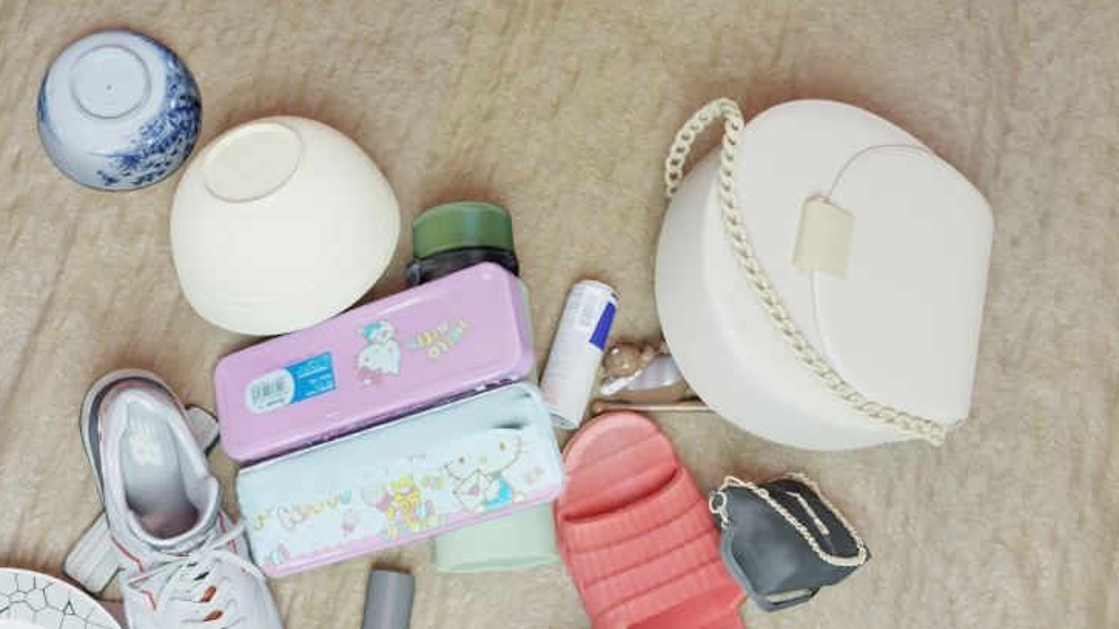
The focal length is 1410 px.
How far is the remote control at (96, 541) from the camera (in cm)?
90.2
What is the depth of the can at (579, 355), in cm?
92.1
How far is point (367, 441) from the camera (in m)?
0.84
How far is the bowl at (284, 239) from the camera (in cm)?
88.3
